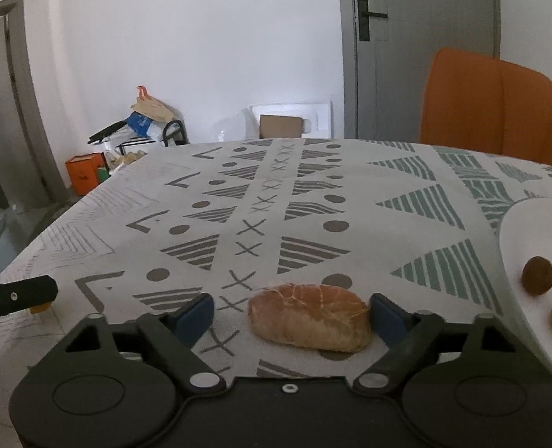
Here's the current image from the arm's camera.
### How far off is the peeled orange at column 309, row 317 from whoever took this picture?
Around 13.4 centimetres

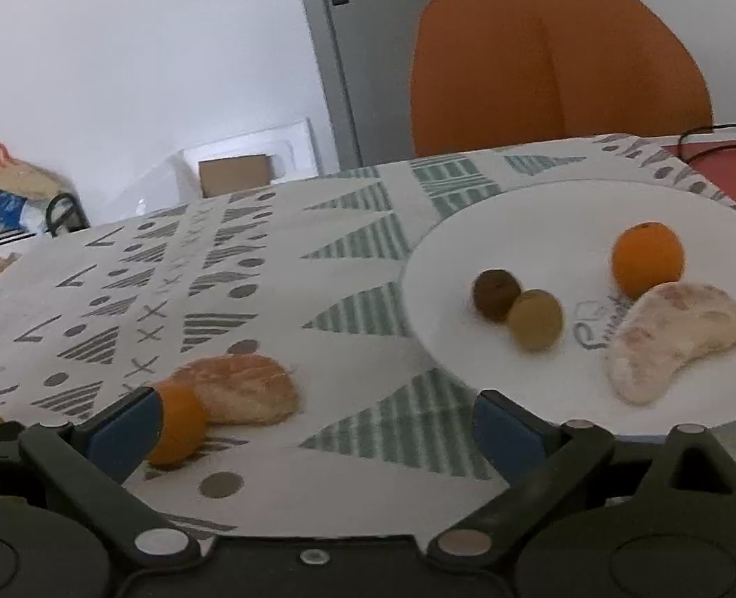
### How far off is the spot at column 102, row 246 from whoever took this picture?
Around 46.7 centimetres

